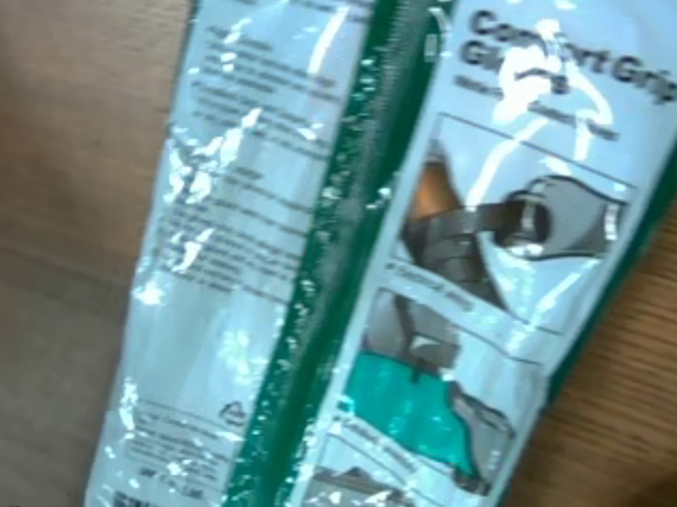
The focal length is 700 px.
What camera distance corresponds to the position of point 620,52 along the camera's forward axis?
15.4 cm

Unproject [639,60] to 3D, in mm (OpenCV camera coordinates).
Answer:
(67, -42, 153)

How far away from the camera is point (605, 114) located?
156mm

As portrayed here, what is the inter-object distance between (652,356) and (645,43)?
8.1 centimetres

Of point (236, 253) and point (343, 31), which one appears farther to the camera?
point (236, 253)

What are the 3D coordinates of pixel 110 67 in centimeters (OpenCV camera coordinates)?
(-7.0, -5.7, 22.0)

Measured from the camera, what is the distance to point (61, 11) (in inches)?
8.74

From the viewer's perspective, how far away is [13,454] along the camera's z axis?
268 millimetres

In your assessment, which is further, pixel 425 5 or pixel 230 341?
pixel 230 341

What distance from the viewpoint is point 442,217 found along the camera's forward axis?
175 mm

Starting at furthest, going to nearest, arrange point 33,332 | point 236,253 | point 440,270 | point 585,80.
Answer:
point 33,332 > point 236,253 > point 440,270 > point 585,80

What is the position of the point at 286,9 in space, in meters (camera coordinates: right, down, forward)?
(-0.013, -0.063, 0.184)

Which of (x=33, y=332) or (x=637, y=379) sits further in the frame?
(x=33, y=332)

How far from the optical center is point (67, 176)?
0.23m

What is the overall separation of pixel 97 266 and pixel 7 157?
4.8cm

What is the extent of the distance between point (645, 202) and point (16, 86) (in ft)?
0.64

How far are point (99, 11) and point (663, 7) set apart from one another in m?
0.16

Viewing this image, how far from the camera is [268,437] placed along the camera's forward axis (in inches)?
8.15

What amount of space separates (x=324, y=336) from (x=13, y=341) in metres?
0.13

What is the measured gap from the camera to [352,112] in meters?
0.18

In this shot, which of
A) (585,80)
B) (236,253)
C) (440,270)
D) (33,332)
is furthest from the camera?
(33,332)

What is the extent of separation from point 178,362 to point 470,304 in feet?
0.31

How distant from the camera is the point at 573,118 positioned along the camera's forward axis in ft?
0.52
